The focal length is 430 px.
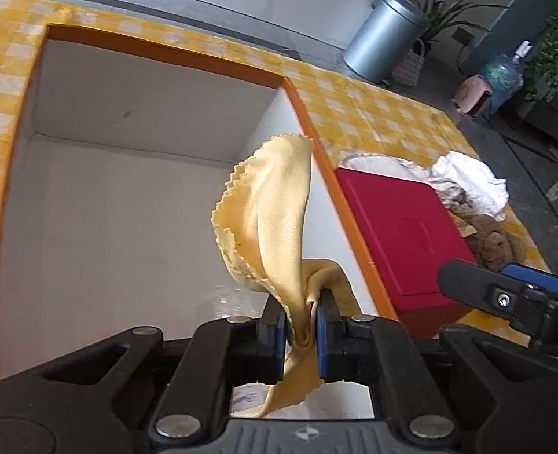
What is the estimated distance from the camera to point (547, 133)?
291.3 cm

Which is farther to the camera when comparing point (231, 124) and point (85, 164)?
point (231, 124)

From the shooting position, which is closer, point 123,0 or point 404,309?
point 404,309

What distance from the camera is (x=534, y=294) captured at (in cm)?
15.2

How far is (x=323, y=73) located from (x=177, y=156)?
1.252 ft

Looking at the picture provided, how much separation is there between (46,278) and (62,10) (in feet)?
1.266

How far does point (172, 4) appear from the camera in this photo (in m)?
1.461

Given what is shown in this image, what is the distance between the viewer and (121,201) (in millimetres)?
341

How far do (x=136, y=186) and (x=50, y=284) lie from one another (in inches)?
4.76

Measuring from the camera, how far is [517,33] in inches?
93.44

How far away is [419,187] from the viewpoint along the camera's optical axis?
1.160ft

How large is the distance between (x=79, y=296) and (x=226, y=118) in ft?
0.662

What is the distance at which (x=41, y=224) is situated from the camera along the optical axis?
11.48 inches

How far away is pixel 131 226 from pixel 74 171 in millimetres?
70

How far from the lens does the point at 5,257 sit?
260mm

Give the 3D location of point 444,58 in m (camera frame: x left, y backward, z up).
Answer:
(-1.060, -2.499, 1.082)

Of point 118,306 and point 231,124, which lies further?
point 231,124

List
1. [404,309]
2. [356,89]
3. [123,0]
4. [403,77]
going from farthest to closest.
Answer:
[403,77]
[123,0]
[356,89]
[404,309]

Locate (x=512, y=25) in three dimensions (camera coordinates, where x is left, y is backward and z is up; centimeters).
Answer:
(-152.1, -231.1, 130.7)

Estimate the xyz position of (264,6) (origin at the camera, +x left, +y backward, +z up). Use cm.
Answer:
(7.4, -168.4, 93.7)

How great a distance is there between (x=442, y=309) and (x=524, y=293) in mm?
126

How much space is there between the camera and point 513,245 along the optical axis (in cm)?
52.3

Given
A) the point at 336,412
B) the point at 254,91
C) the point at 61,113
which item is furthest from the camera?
the point at 254,91
